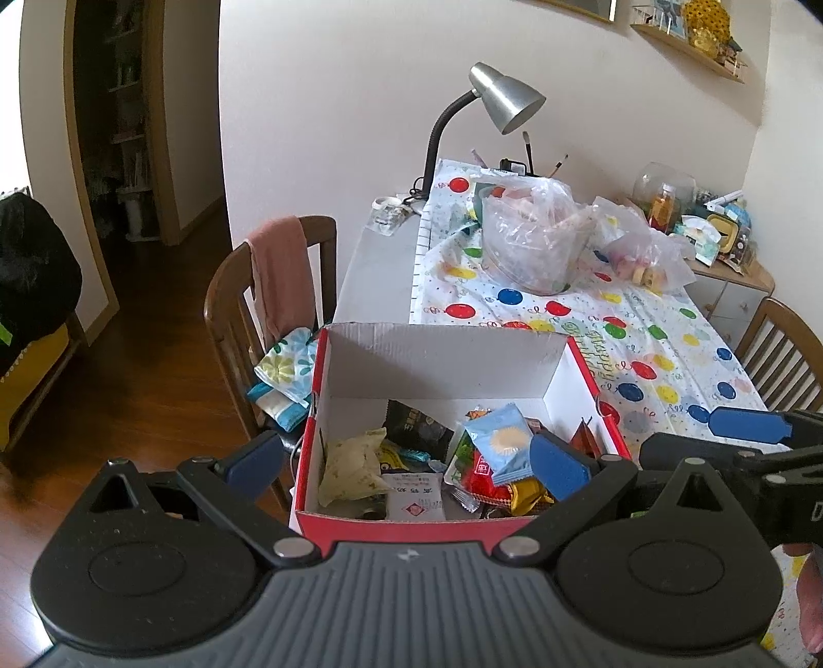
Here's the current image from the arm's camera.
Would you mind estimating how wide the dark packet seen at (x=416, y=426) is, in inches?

1.6 inches

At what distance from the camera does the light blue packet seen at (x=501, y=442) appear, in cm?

33.3 centimetres

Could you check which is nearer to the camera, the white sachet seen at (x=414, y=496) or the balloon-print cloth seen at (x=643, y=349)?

the white sachet

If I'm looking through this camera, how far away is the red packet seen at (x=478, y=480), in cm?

33.7 centimetres

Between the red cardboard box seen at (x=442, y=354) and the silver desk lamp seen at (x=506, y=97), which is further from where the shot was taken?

the silver desk lamp

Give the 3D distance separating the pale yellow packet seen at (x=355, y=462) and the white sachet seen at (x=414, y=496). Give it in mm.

63 millimetres

